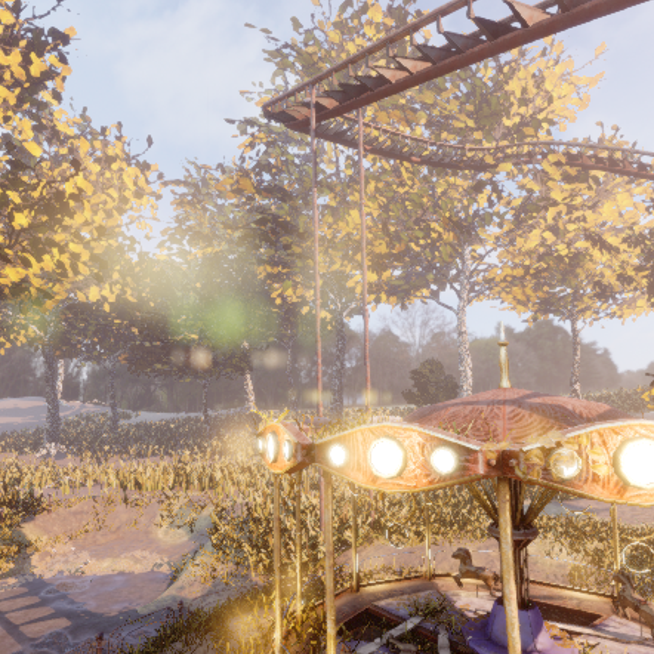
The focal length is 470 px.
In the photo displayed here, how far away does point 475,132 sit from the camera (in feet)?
132

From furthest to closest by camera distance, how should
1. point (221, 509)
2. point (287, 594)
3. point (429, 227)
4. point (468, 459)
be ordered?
point (429, 227) → point (221, 509) → point (287, 594) → point (468, 459)

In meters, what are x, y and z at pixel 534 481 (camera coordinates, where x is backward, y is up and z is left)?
(-3.84, -1.28, -1.68)

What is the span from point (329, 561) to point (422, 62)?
48.2 feet

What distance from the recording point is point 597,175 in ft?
133

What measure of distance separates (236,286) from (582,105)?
40.7m

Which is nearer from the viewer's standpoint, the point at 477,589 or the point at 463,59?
the point at 477,589

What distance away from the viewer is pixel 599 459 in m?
3.81

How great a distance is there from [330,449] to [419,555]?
11103mm

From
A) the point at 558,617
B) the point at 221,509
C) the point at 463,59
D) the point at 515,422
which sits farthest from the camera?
the point at 221,509

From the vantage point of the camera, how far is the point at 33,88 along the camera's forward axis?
3172 cm

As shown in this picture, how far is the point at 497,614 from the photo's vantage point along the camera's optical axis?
7.00 m

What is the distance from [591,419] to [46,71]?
1481 inches

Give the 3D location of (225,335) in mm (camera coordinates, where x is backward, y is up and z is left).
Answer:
(-46048, -1037, 10055)

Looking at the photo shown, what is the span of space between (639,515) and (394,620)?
13216 mm

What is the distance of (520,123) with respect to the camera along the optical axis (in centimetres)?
4012

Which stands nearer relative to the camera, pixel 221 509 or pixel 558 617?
pixel 558 617

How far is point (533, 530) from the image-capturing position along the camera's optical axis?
280 inches

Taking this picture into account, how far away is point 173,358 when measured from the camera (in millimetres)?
44894

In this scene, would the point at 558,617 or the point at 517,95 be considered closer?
the point at 558,617

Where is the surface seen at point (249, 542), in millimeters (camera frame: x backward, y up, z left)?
(-15046, -7283, 2631)

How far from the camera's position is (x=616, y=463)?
378cm

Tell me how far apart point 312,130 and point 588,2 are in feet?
28.7
